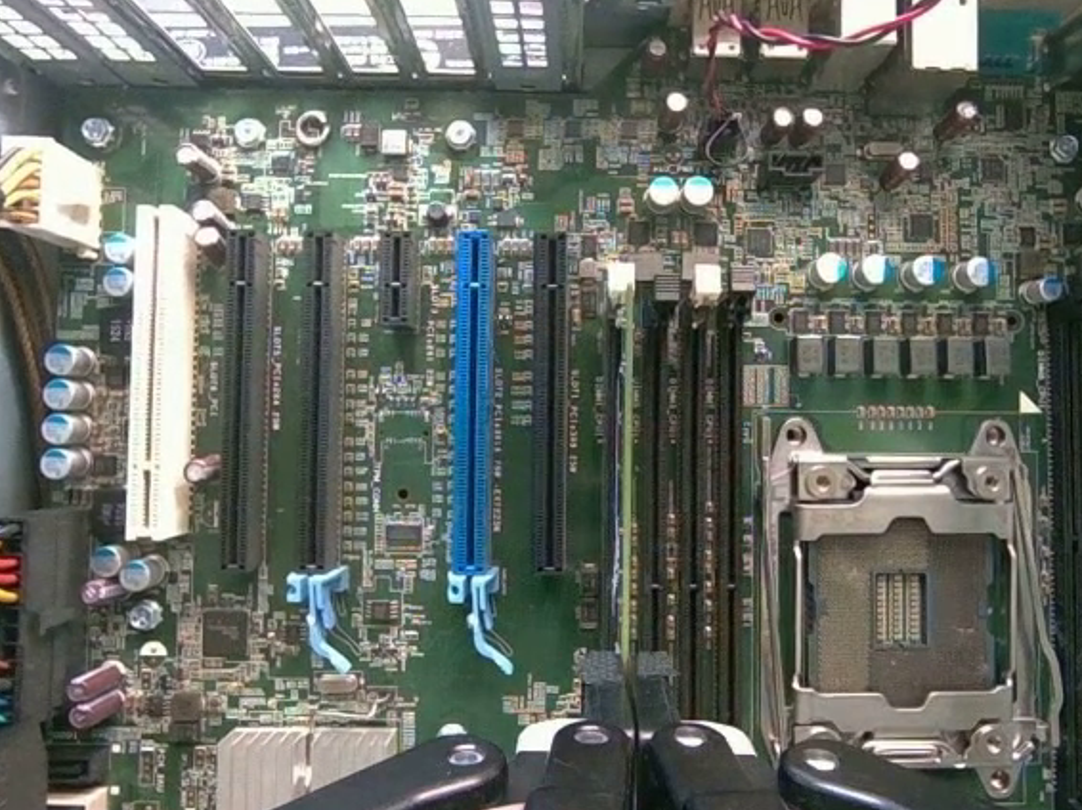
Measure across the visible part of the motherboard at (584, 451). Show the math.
Physical size ≈ 27.4 cm
Edges: (67, 467), (1060, 437)
Size in the image = sqrt((1060 - 67)^2 + (467 - 437)^2) = 993 px
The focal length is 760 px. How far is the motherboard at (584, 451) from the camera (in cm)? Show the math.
Distance from the camera = focal length * physical size / size in the image = 760 * 27.4 / 993 = 21.0 cm
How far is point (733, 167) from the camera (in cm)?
21.3
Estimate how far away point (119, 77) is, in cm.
20.5
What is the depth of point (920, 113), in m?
0.21
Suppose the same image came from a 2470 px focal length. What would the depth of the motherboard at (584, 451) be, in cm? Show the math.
Distance from the camera = focal length * physical size / size in the image = 2470 * 27.4 / 993 = 68.2 cm
